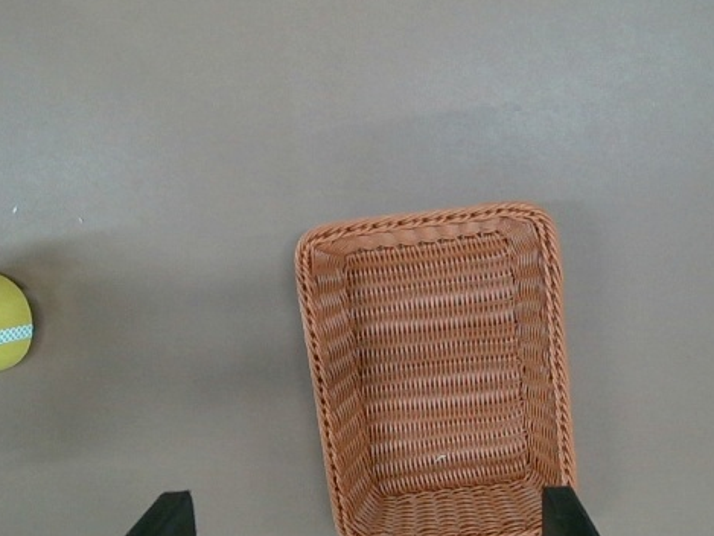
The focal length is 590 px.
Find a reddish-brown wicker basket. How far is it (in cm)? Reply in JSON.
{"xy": [433, 320], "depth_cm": 60.9}
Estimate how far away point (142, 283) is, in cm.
63.0
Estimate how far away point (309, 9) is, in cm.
56.8
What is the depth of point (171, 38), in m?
0.582
